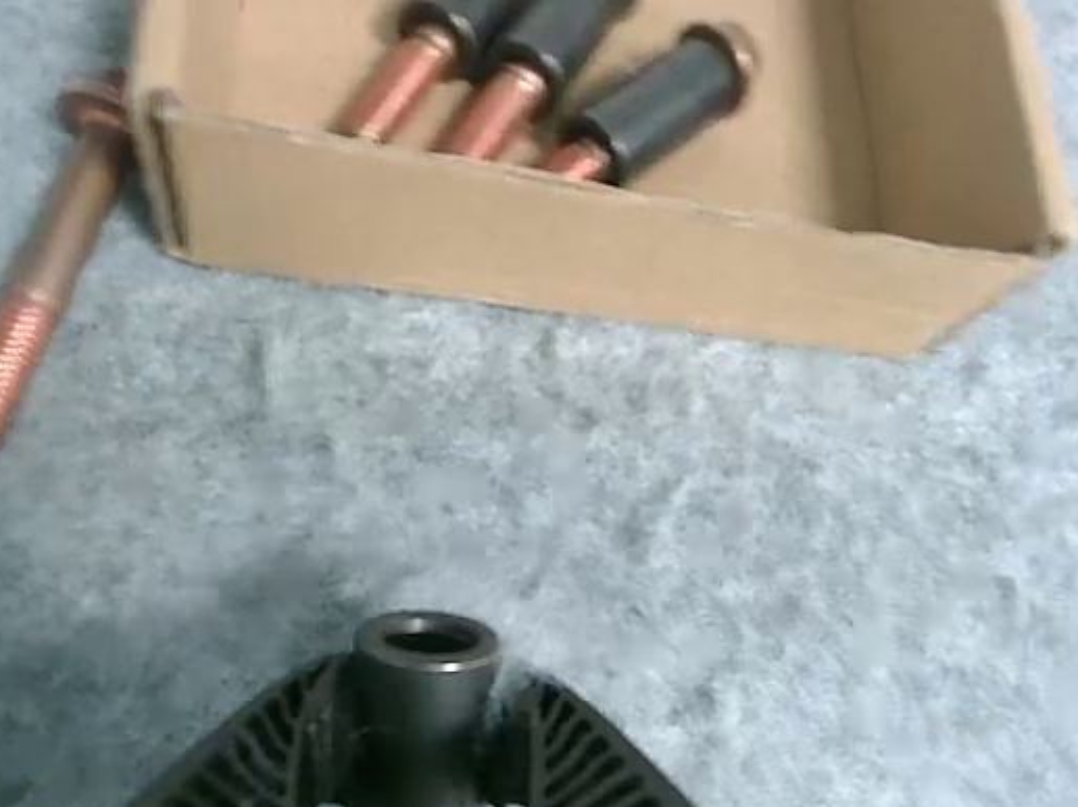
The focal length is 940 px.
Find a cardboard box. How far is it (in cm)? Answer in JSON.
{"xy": [578, 232], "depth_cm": 15.8}
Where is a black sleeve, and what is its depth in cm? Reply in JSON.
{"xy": [415, 762], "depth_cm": 11.2}
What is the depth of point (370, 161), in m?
0.143
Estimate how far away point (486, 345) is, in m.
0.178
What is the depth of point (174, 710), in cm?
14.2
